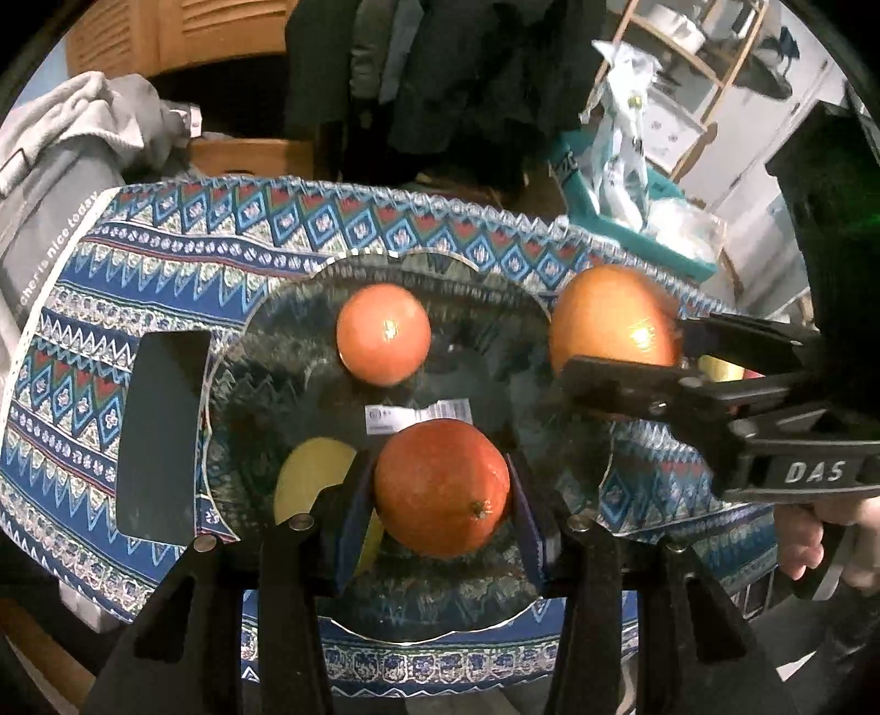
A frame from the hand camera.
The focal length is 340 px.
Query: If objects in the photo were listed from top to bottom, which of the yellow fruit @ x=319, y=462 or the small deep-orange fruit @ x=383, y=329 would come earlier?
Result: The small deep-orange fruit.
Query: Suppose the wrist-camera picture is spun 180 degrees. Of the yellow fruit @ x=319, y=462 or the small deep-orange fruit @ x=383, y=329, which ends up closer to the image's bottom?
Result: The small deep-orange fruit.
